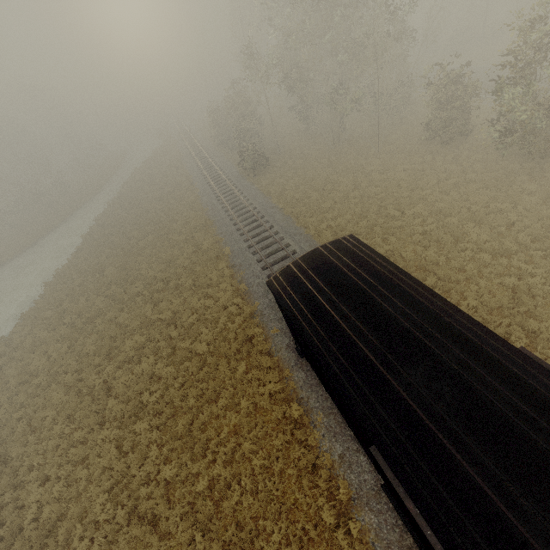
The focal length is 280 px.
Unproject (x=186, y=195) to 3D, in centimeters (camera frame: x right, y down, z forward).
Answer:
(-1004, -906, 3134)

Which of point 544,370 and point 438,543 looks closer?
point 438,543

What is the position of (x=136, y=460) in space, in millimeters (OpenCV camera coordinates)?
(-5910, 7887, 11711)

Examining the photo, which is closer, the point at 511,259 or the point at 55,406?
the point at 511,259

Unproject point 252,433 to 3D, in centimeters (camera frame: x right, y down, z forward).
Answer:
(-91, 633, 1098)

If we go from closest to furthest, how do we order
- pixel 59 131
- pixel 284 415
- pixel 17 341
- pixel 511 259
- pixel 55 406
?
pixel 284 415 < pixel 511 259 < pixel 55 406 < pixel 17 341 < pixel 59 131

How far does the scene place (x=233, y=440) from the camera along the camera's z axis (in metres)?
11.0

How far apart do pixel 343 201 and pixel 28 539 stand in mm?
24055

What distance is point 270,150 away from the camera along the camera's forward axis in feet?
113

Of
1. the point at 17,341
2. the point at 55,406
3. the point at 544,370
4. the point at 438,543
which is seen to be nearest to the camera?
the point at 438,543

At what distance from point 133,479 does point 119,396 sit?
4576 millimetres

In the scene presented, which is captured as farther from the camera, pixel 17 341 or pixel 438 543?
pixel 17 341

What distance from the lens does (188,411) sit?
1253 cm

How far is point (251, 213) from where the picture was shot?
23.2m

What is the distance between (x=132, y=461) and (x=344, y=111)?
28720 mm

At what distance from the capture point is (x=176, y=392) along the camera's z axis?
13.1 metres

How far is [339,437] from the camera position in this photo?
383 inches

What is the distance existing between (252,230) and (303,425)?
14240 mm

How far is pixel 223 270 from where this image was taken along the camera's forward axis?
19.2m

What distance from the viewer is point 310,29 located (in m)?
21.5

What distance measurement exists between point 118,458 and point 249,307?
351 inches
